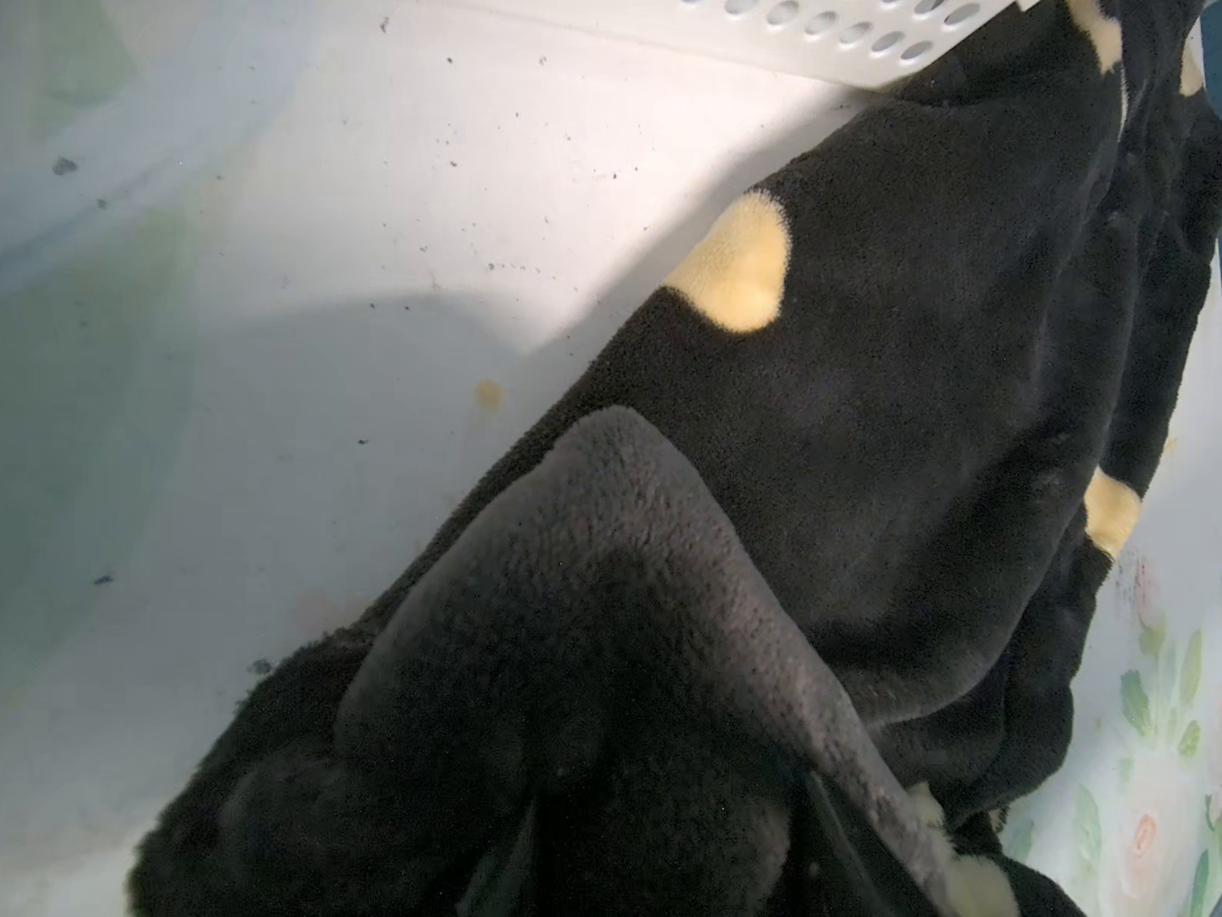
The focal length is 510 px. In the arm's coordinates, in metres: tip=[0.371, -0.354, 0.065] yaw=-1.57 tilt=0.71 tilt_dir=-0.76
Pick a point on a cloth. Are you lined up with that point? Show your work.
Cloth: at (934, 338)
Spot straight below the gripper: (677, 764)
Offset right in the image ≈ 0.102 m
Offset up in the image ≈ 0.091 m
Image right, in the arm's axes = (cos(yaw), sin(yaw)) = (cos(-1.57), sin(-1.57)) = (0.001, -1.000)
Image up, in the arm's axes = (-sin(yaw), cos(yaw)) = (1.000, 0.001)
Move = offset right × image right + offset up × image up = 0.102 × (0.001, -1.000) + 0.091 × (1.000, 0.001) = (0.091, -0.102) m
Target = tip + move = (0.371, -0.354) + (0.091, -0.102) = (0.462, -0.456) m
Distance to move = √(0.091² + (-0.102)²) = 0.137 m
Lined up (within 0.02 m)? 0.137 ≥ 0.02, so no
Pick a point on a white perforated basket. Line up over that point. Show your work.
White perforated basket: at (858, 43)
Spot straight below the gripper: (677, 764)
Offset right in the image ≈ 0.067 m
Offset up in the image ≈ 0.165 m
Image right, in the arm's axes = (cos(yaw), sin(yaw)) = (cos(-1.57), sin(-1.57)) = (0.001, -1.000)
Image up, in the arm's axes = (-sin(yaw), cos(yaw)) = (1.000, 0.001)
Move = offset right × image right + offset up × image up = 0.067 × (0.001, -1.000) + 0.165 × (1.000, 0.001) = (0.165, -0.067) m
Target = tip + move = (0.371, -0.354) + (0.165, -0.067) = (0.536, -0.421) m
Distance to move = √(0.165² + (-0.067)²) = 0.178 m
Lined up already (within 0.02 m)? 0.178 ≥ 0.02, so no
